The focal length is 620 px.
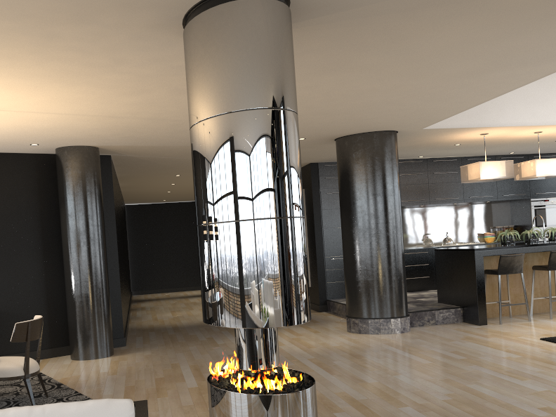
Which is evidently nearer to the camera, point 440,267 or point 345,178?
point 345,178

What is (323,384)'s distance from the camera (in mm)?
5668

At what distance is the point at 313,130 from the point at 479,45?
132 inches

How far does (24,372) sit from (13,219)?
10.4ft

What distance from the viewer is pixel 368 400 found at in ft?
16.4

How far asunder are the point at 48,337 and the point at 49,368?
2.75ft

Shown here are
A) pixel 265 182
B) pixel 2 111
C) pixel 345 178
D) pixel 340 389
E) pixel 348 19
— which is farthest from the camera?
pixel 345 178

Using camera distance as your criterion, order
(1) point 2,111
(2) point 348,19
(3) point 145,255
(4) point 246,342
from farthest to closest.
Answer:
(3) point 145,255, (1) point 2,111, (2) point 348,19, (4) point 246,342

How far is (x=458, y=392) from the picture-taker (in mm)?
5073

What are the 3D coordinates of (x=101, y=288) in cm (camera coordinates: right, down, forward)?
(-228, 103, 793)

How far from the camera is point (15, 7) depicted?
347cm

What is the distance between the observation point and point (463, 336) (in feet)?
25.4

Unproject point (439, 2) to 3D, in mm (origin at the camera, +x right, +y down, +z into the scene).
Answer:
(979, -1242, 3865)

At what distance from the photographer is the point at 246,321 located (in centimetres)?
336

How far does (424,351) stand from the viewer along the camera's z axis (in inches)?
273

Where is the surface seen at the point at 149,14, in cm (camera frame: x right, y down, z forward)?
(-75, -113, 371)

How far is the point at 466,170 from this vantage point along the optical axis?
9344 mm

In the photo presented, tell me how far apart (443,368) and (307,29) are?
360cm

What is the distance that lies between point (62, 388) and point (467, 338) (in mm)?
4742

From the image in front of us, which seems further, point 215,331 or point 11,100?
point 215,331

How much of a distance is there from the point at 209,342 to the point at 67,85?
15.0 ft

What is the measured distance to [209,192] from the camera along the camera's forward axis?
355cm

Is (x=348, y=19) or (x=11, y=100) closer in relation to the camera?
(x=348, y=19)
